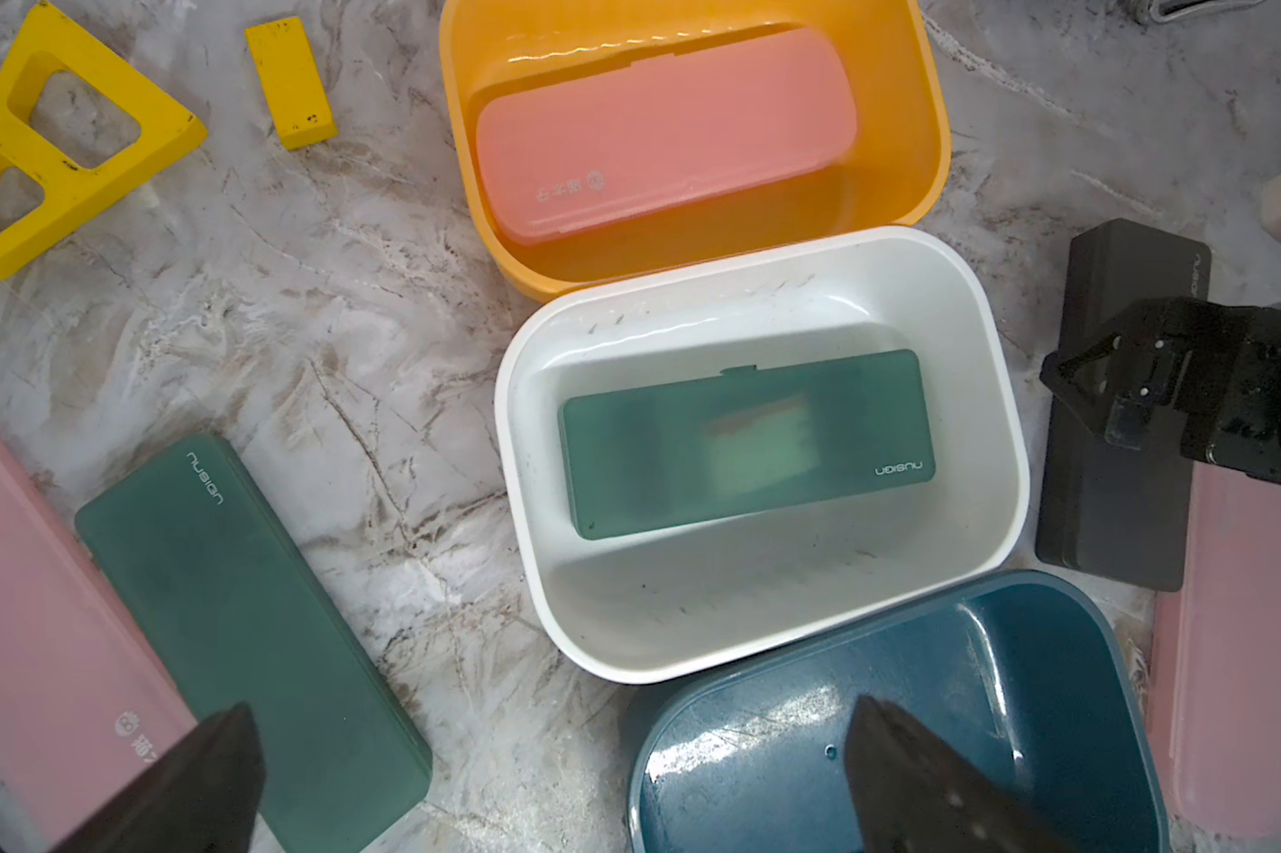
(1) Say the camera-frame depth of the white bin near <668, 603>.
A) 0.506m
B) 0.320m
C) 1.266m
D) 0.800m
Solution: B
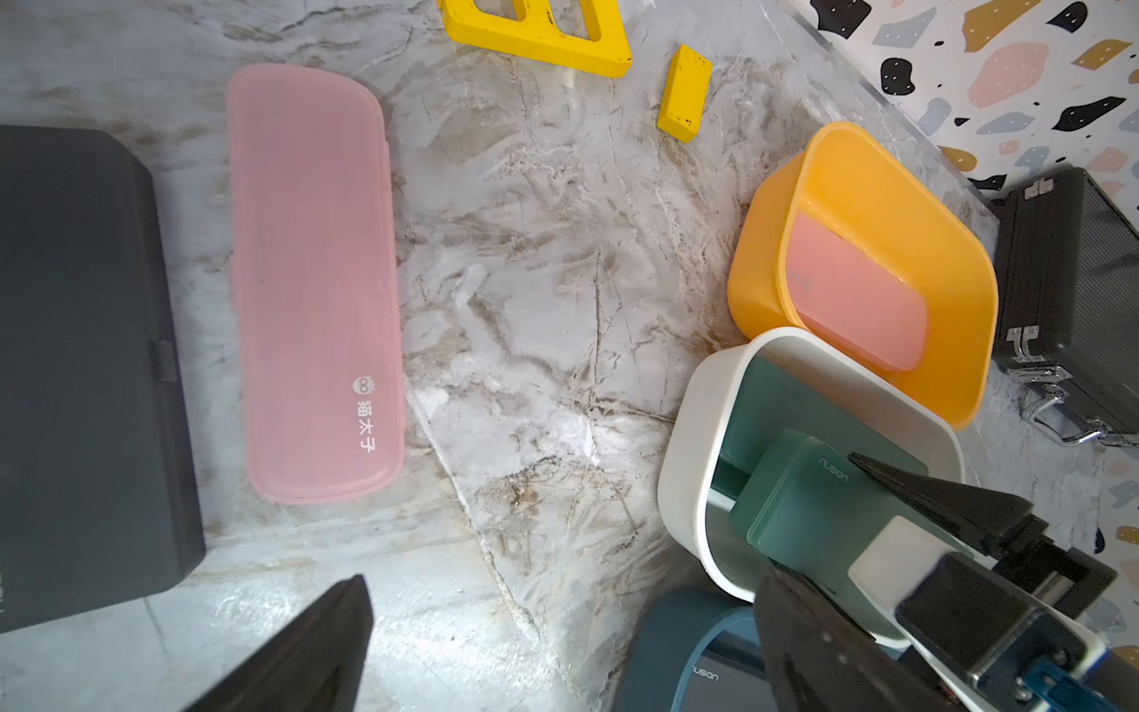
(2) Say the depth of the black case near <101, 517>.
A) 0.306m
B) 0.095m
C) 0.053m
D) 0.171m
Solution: D
